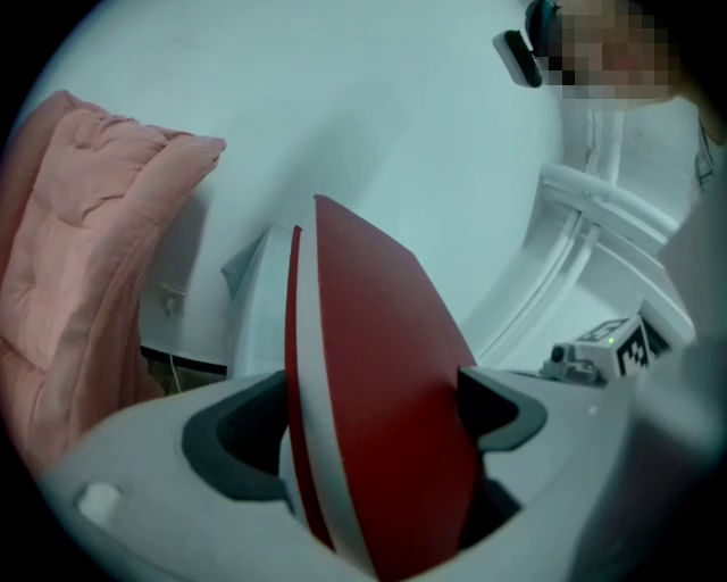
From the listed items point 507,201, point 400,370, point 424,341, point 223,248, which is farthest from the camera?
point 507,201

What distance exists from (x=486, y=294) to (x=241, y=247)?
5.461 ft

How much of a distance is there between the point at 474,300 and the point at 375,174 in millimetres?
1235

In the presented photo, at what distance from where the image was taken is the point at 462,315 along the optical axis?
1311mm

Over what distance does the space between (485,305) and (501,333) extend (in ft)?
1.139

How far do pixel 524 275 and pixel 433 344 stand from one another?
1678mm

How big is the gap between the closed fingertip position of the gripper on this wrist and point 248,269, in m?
0.457

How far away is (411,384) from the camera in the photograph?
0.312 feet

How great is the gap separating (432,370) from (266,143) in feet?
1.718

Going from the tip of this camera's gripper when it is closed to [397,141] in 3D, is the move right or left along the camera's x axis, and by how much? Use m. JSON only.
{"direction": "right", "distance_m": 0.074}

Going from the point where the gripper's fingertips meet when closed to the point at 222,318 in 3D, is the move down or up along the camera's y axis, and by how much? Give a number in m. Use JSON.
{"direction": "down", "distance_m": 0.046}

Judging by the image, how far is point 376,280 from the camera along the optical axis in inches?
5.14

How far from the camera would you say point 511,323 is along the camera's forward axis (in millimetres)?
1018

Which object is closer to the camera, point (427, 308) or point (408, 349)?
point (408, 349)

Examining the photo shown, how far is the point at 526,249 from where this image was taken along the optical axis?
1195mm

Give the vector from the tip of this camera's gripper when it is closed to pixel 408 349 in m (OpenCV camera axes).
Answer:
(0.018, -0.013, 0.000)

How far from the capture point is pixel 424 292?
0.173 meters

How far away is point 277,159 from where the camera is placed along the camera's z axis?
1.067 feet

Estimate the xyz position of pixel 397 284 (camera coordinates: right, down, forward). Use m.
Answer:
(0.024, -0.004, 0.146)

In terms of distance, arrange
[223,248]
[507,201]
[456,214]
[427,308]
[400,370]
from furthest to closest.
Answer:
[507,201] > [456,214] > [223,248] > [427,308] > [400,370]

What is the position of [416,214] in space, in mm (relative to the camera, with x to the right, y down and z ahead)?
(173, -277, 589)

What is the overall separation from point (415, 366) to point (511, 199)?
48.88 inches

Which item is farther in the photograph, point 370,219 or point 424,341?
point 370,219

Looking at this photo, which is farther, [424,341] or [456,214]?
[456,214]

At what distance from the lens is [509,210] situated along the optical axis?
0.844 m

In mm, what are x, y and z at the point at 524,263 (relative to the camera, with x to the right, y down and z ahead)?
(1368, -229, 1196)

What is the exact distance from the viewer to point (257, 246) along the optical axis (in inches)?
16.30
